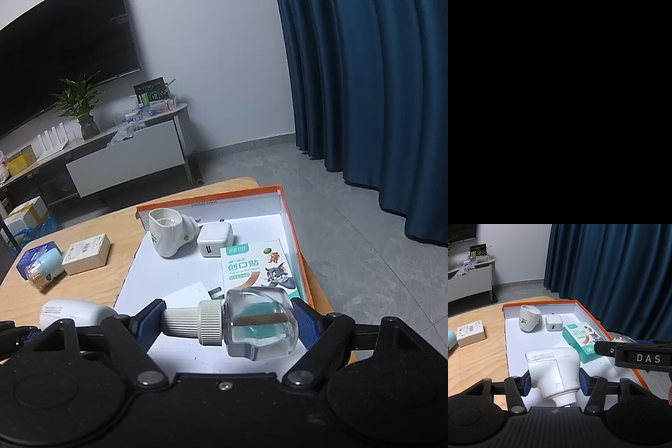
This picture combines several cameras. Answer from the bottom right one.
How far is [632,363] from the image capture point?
0.303 ft

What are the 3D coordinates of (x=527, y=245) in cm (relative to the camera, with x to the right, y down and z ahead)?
(-39.2, -111.9, 126.7)

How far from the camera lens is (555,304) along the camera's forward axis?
384mm

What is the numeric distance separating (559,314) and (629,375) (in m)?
0.274

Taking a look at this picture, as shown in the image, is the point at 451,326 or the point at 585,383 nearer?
the point at 585,383

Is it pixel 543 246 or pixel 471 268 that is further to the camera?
pixel 543 246

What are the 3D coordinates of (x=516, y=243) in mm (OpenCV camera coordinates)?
(-502, -1115, 1186)

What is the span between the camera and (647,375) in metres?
0.758

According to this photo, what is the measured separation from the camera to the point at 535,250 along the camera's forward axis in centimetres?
136.6

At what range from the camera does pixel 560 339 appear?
0.321m

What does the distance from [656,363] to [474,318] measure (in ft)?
1.463

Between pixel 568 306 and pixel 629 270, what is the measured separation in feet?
2.206

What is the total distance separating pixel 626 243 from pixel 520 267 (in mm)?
1265

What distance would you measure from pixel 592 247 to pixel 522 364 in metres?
1.139

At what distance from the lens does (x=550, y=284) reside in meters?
1.561

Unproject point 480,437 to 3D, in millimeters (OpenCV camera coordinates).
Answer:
(-32, 41, 32)

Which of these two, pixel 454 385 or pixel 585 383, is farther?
pixel 454 385

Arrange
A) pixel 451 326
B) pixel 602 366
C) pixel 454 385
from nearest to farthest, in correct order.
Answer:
pixel 454 385, pixel 602 366, pixel 451 326

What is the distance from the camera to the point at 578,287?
47.77 inches

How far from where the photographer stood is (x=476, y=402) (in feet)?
0.180

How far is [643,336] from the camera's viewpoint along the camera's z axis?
85.0 cm

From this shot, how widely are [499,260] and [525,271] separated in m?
0.388

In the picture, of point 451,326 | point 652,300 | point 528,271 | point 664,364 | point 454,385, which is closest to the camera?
point 664,364
